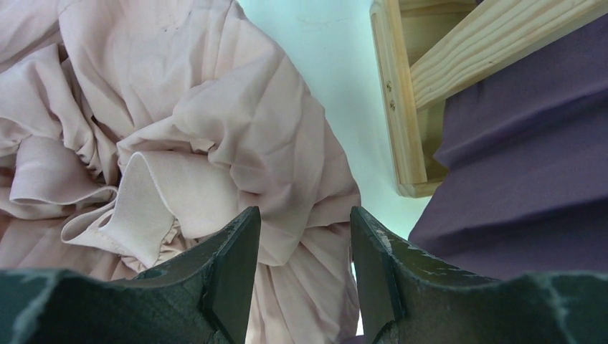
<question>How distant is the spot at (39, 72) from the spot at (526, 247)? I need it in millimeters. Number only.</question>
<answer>310</answer>
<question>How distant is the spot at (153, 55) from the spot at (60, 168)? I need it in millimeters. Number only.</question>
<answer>89</answer>
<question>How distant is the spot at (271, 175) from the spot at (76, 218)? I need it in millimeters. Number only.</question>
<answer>146</answer>
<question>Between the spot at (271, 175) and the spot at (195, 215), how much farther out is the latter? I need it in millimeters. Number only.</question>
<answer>29</answer>
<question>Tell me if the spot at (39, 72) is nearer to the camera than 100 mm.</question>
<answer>No</answer>
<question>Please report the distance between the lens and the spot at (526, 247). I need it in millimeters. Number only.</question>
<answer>199</answer>
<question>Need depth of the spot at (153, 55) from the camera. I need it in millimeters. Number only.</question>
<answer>175</answer>
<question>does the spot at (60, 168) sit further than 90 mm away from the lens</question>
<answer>Yes</answer>
